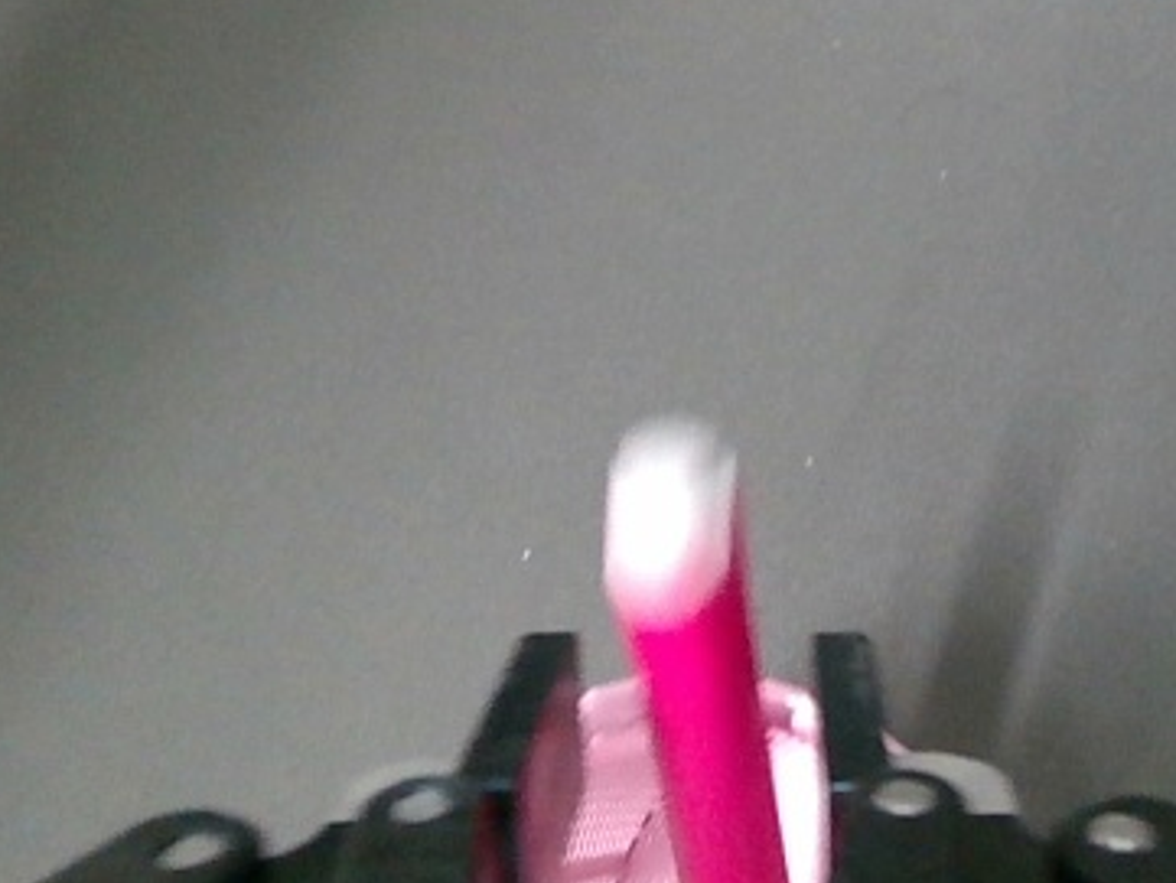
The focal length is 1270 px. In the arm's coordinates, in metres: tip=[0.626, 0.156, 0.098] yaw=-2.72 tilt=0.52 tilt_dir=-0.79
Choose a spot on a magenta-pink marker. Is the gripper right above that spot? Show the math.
Magenta-pink marker: at (702, 790)
Where the gripper would land: (822, 776)
Offset right in the picture: about 0.011 m, after correcting for the viewing angle (in raw pixels, the point is left of the landing spot)
Offset up in the picture: about -0.004 m
Picture right, in the arm's axes = (cos(yaw), sin(yaw)) = (cos(-2.72), sin(-2.72)) = (-0.912, -0.409)
Picture up, in the arm's axes = (-sin(yaw), cos(yaw)) = (0.409, -0.912)
Move = offset right * picture right + offset up * picture up = 0.011 * (-0.912, -0.409) + (-0.004) * (0.409, -0.912) = (-0.012, -0.001) m
Goal = tip + move = (0.626, 0.156) + (-0.012, -0.001) = (0.614, 0.155) m
Length of the move = sqrt((-0.012)^2 + (-0.001)^2) = 0.012 m
Lined up (within 0.02 m)? 0.012 < 0.02, so yes
